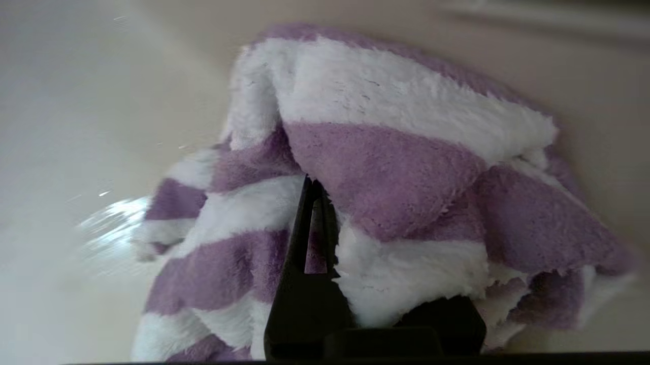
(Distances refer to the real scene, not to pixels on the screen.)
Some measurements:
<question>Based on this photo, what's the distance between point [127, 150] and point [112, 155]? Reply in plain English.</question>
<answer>Taking depth into account, point [127, 150] and point [112, 155] are 0.9 centimetres apart.</answer>
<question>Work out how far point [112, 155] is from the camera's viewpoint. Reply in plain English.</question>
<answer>The depth at point [112, 155] is 18.0 centimetres.</answer>
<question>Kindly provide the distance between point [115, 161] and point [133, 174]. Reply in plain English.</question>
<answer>The straight-line distance between point [115, 161] and point [133, 174] is 1.3 centimetres.</answer>
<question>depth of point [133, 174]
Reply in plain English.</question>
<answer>Looking through the camera, point [133, 174] is about 17.9 centimetres away.</answer>
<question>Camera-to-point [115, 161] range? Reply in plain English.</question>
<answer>Measured from the camera, point [115, 161] is 18.0 centimetres away.</answer>
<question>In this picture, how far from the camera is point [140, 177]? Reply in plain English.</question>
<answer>The z-distance from the camera to point [140, 177] is 17.9 centimetres.</answer>
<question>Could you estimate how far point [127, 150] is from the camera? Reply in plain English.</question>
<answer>The depth at point [127, 150] is 17.9 centimetres.</answer>
